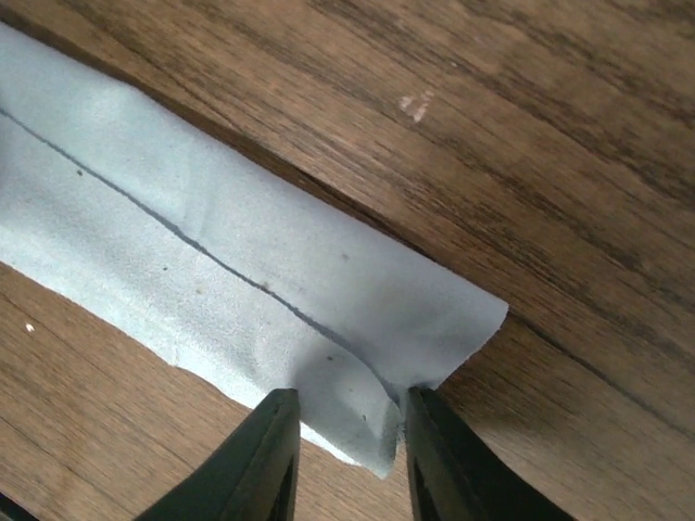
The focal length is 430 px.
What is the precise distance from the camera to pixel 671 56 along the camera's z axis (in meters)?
0.063

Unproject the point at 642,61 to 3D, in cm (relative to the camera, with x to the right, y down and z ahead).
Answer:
(4.5, -3.0, 6.4)

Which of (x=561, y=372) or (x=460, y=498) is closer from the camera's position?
(x=460, y=498)

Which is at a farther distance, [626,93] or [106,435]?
[106,435]

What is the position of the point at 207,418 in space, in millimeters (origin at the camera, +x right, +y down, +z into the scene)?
(-38, 44, 118)

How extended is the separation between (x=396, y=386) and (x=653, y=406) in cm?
5.0

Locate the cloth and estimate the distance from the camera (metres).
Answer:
(217,261), 0.095 metres

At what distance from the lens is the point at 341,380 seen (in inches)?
3.71

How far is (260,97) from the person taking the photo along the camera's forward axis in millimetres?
82

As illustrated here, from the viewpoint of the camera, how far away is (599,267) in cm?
7.6

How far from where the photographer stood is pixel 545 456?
9.2 cm

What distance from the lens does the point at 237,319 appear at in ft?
0.322

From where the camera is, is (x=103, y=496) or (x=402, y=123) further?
(x=103, y=496)

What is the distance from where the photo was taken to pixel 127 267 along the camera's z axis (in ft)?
0.332

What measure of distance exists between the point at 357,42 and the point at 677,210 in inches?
2.39

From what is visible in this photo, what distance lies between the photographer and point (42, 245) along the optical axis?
107mm

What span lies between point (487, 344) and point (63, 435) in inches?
5.56

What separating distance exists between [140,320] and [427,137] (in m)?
0.084
